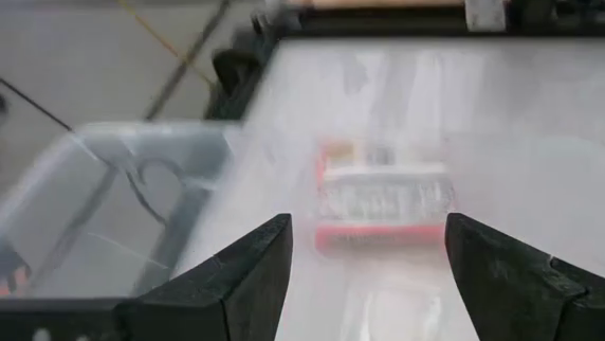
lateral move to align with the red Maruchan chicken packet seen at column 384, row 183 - Right by 3.3 centimetres
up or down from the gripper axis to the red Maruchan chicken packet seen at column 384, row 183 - Down
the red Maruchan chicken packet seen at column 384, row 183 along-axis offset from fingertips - 22.9 centimetres
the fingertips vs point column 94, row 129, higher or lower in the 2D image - Lower
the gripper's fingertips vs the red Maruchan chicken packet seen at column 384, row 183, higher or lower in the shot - Lower
